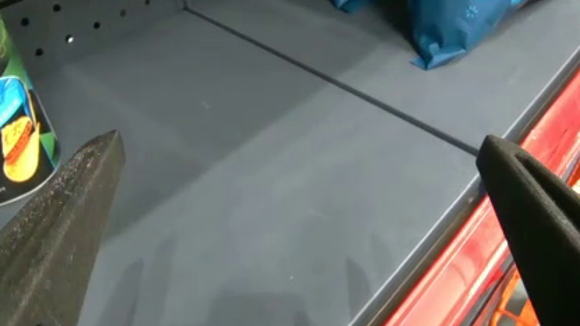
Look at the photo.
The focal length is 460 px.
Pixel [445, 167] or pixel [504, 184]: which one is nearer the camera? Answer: pixel [504, 184]
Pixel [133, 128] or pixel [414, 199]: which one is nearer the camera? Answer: pixel [414, 199]
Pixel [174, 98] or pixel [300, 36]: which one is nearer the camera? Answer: pixel [174, 98]
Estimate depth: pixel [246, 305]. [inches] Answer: 8.3
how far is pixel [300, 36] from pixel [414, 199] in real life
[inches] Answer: 7.2
